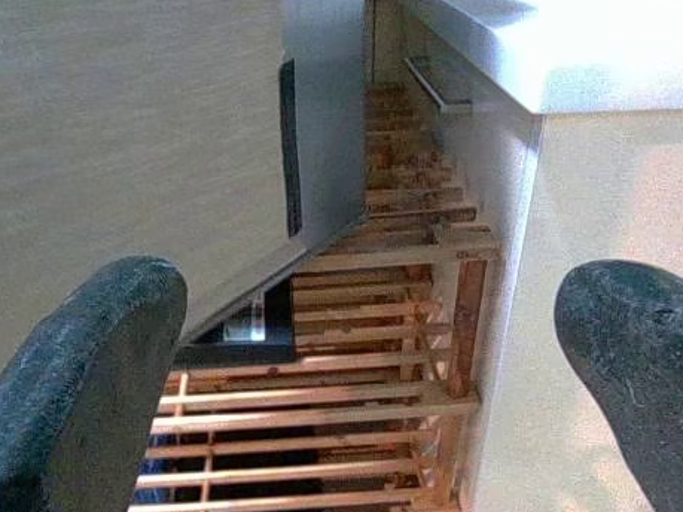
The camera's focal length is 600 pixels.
Which one's further back, the spot at pixel (467,487) or the spot at pixel (116,401)?
[a] the spot at pixel (467,487)
[b] the spot at pixel (116,401)
Answer: a
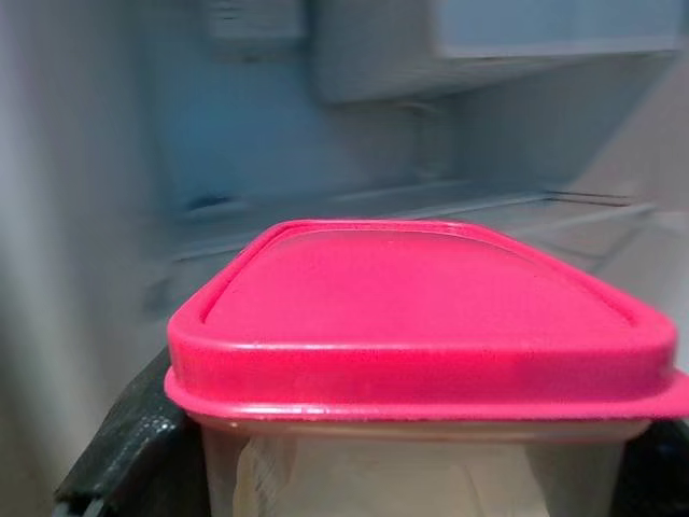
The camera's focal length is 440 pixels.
Which one's further back, the spot at pixel (479,392) or the spot at pixel (543,36)?
[a] the spot at pixel (479,392)
[b] the spot at pixel (543,36)
Answer: b
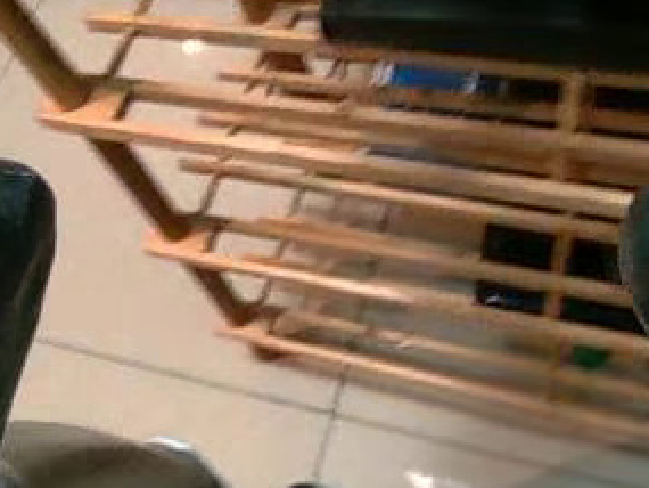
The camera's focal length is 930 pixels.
Which one's further back, the spot at pixel (383,352) or the spot at pixel (265,137)?
[a] the spot at pixel (383,352)
[b] the spot at pixel (265,137)
Answer: a
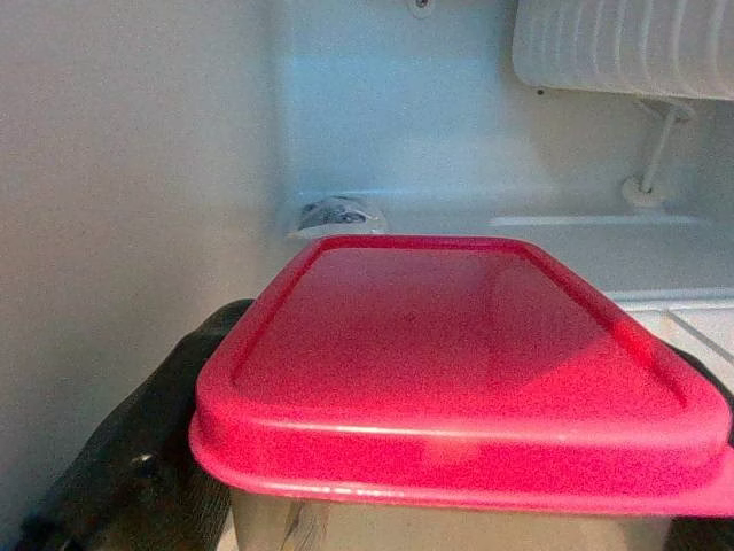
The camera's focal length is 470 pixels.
Which one's further back, the spot at pixel (283,326) or the spot at pixel (451,274)?
[a] the spot at pixel (283,326)
[b] the spot at pixel (451,274)
Answer: b
